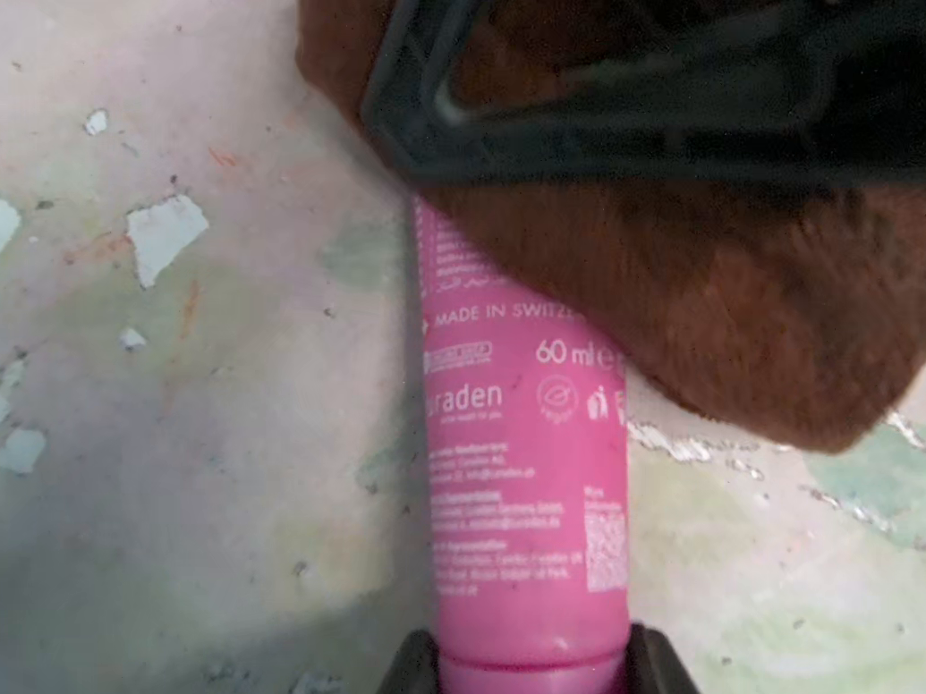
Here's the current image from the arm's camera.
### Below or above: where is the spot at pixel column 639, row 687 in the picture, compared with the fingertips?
In the picture, the spot at pixel column 639, row 687 is below the fingertips.

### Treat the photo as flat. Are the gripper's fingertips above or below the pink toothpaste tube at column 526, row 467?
The gripper's fingertips appear below the pink toothpaste tube at column 526, row 467 in the photo.

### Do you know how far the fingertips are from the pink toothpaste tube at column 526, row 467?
Looks like 2.8 centimeters.

